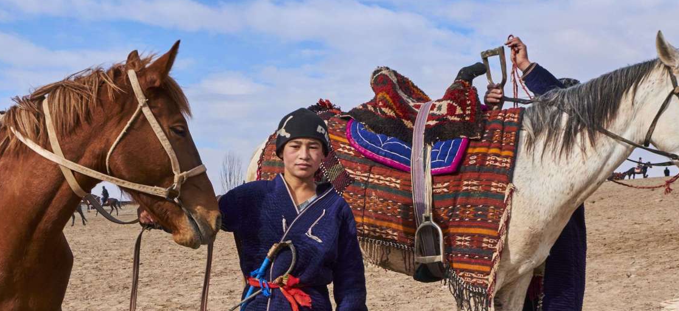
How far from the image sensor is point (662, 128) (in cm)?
341

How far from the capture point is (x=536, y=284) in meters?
3.72

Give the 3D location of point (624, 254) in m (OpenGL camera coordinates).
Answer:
(4.14, -1.44, -9.70)

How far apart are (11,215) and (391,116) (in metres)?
1.98

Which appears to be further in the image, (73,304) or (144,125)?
(73,304)

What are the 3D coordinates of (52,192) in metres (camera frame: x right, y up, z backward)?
(-1.06, -0.13, -2.42)

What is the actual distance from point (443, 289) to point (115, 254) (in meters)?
7.17

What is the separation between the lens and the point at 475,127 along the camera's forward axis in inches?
135

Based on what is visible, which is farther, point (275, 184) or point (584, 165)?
point (584, 165)

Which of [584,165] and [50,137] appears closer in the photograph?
[50,137]

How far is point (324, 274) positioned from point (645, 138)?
208 cm

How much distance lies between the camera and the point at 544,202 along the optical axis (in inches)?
128

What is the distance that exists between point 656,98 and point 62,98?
282 centimetres

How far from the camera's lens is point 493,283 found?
10.4 feet

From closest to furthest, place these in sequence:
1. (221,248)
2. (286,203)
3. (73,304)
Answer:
(286,203) < (73,304) < (221,248)

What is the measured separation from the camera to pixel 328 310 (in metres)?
2.25

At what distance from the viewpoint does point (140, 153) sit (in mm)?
2251

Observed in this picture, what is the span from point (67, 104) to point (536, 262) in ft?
7.53

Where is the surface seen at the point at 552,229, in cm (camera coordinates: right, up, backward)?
(107, -37, -333)

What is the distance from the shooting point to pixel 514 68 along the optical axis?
13.4 feet

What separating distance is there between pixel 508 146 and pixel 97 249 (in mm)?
11837

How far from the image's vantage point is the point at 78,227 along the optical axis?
20.4 meters

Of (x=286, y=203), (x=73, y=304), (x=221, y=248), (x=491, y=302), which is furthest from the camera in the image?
(x=221, y=248)
